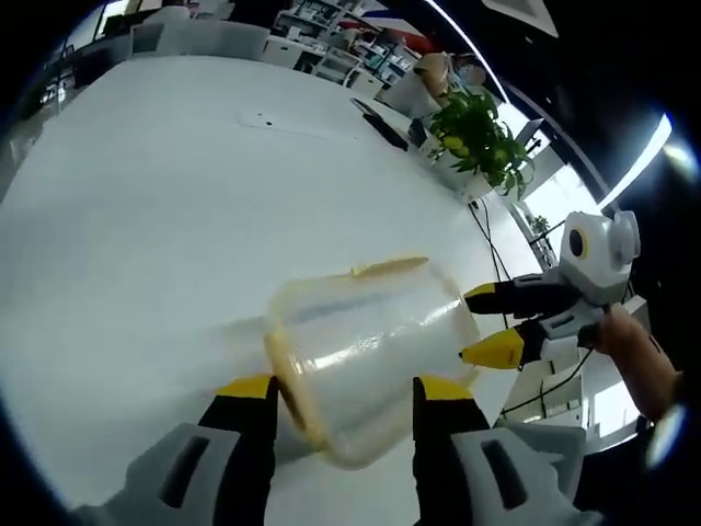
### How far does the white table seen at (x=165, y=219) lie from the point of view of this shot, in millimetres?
161 millimetres

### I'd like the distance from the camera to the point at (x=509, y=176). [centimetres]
52.4 centimetres

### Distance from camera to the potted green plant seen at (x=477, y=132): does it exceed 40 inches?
No

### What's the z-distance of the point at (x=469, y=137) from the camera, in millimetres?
511 millimetres

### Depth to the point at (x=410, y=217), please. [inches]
15.1 inches

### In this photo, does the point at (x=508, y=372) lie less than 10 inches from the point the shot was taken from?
No

